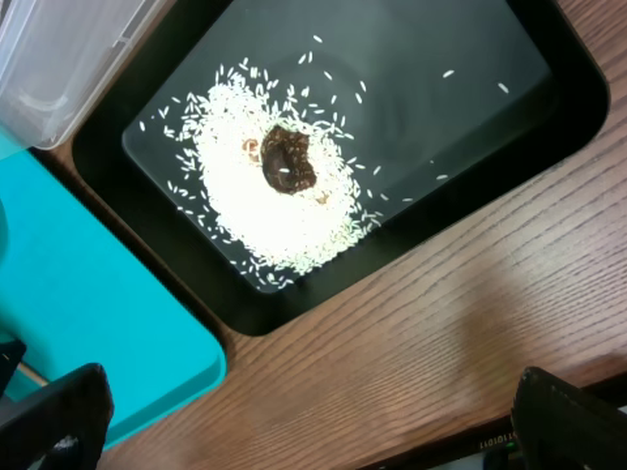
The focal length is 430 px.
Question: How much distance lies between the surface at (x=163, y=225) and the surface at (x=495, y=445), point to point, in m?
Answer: 0.293 m

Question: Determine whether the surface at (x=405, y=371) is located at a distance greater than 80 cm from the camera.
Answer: no

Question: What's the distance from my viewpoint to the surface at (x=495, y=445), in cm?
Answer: 30.9 cm

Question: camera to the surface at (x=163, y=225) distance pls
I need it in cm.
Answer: 31.4 cm

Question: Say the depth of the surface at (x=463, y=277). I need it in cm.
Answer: 29.7 cm

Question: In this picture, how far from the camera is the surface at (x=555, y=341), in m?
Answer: 0.303 m

